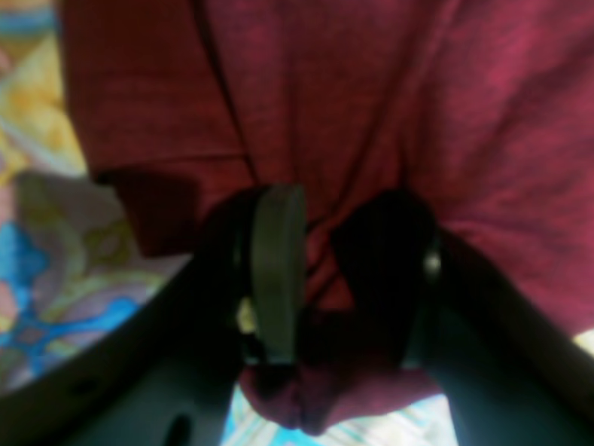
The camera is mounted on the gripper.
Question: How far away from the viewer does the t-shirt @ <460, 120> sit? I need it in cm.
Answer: 13.1 cm

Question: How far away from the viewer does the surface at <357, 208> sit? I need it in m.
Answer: 0.122 m

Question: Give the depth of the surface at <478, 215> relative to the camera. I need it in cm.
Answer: 12.7 cm

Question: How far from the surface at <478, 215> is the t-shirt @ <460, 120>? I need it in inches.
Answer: 1.2 in

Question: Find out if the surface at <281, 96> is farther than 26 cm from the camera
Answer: no

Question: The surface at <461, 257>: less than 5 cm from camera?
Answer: no

